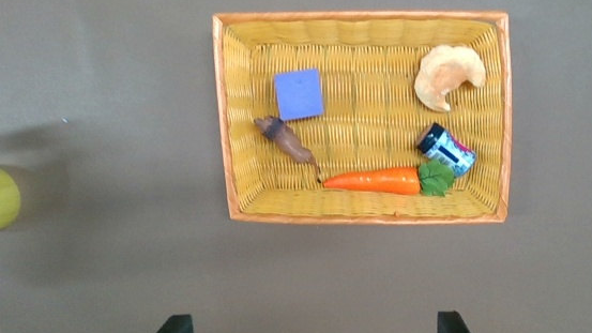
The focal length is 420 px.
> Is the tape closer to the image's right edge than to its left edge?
no
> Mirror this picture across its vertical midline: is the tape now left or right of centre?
right
